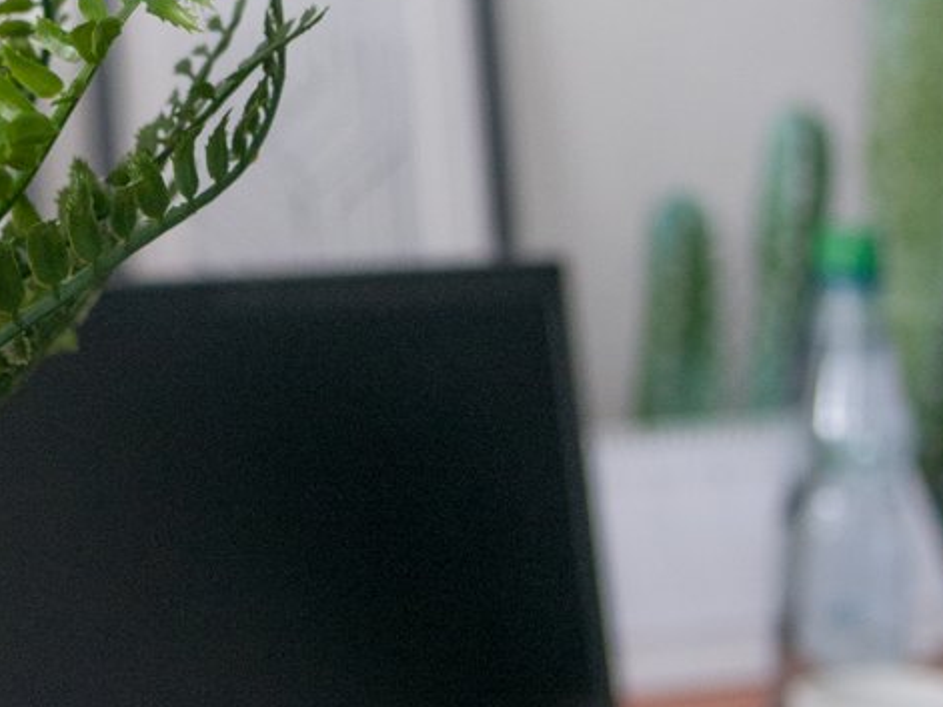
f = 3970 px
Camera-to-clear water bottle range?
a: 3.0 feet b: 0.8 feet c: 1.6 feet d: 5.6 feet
d: 5.6 feet
